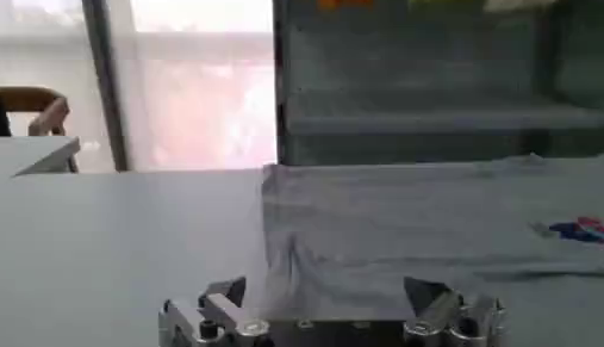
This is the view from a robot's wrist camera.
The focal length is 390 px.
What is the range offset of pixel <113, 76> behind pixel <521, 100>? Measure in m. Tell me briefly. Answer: Pixel <113, 76> is farther from the camera than pixel <521, 100> by 0.33 m.
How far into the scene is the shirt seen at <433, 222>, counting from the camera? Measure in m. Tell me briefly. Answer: The distance between the lens and the shirt seen at <433, 222> is 0.38 m.
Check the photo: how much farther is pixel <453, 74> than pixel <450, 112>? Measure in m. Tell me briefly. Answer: Measured from the camera, pixel <453, 74> sits behind pixel <450, 112> by 0.30 m.
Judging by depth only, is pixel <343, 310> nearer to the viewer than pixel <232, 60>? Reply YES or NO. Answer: YES
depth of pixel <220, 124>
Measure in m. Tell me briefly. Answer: The depth of pixel <220, 124> is 1.63 m.
